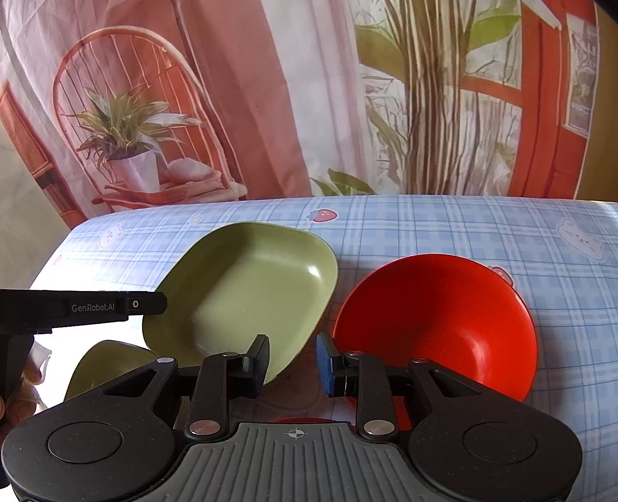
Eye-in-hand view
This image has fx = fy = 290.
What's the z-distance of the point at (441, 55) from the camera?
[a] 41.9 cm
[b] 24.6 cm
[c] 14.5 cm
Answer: [b]
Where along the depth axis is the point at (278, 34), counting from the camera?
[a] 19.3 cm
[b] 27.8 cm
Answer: [b]
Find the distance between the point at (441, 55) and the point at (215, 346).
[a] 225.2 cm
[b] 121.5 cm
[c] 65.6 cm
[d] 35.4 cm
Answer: [d]
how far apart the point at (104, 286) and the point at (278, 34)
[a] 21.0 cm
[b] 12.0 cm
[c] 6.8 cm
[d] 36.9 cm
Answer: [d]
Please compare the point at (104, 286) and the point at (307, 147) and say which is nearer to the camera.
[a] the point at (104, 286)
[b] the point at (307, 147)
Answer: [a]
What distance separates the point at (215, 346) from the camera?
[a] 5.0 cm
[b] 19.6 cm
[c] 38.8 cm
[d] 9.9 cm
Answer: [b]
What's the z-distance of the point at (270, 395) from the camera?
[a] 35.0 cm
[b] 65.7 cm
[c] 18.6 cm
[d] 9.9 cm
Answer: [c]
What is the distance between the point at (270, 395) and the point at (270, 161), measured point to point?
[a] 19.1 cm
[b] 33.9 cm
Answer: [b]
